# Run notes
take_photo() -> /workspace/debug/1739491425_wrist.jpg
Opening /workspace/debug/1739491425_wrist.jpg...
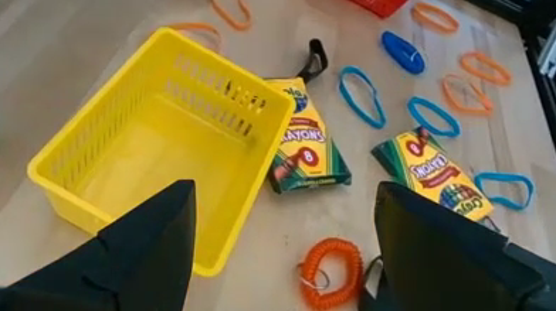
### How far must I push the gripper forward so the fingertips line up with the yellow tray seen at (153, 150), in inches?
8.3 in.

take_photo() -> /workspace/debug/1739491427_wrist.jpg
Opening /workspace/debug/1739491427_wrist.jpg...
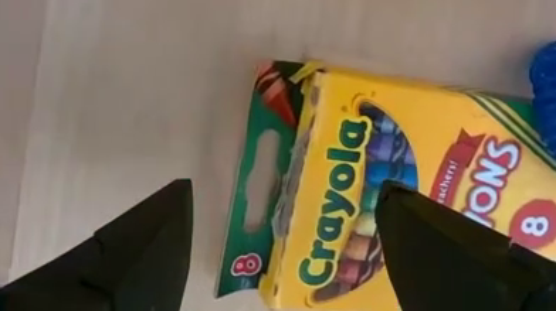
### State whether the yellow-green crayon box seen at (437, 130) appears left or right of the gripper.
Right.

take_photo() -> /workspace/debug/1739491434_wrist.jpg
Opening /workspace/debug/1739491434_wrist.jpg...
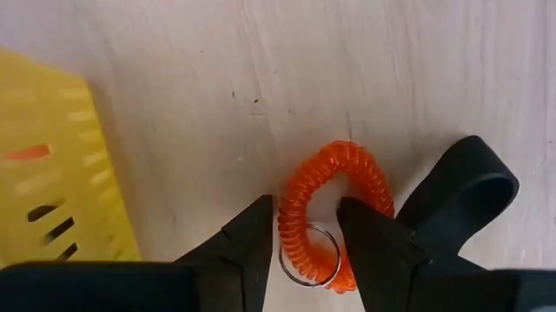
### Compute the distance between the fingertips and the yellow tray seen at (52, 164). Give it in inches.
3.2 in.

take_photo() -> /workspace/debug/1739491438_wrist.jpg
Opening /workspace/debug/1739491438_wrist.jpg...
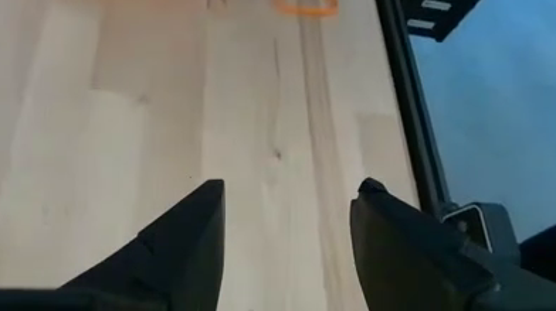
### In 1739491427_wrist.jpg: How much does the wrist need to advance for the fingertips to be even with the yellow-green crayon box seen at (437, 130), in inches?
0.9 in.

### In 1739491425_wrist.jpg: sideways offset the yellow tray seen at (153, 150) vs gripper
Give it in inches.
Left by 2.9 in.

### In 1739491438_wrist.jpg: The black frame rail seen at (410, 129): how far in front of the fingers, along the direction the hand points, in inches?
11.8 in.

